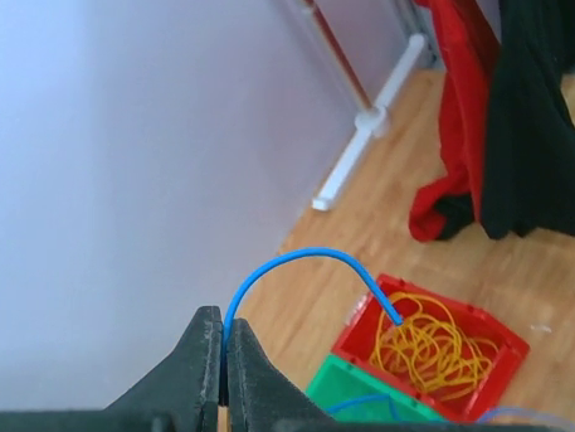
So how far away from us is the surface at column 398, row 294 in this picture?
~68.4cm
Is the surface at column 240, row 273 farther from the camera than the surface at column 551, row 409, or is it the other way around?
The surface at column 240, row 273
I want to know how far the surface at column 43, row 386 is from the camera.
~64.7cm
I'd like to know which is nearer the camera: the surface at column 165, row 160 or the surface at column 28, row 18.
The surface at column 28, row 18
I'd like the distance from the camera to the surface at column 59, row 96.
~59.4cm
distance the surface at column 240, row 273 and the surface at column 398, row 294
~27.5cm
